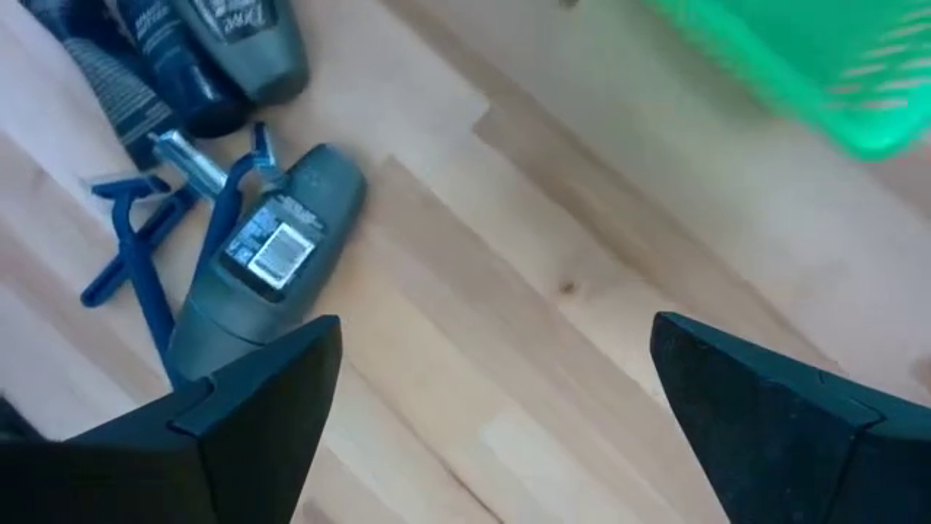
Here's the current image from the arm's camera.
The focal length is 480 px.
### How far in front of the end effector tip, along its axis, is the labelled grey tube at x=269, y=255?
Looks like 8.0 centimetres.

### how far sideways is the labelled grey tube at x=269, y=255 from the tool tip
Close to 8.7 centimetres to the left.

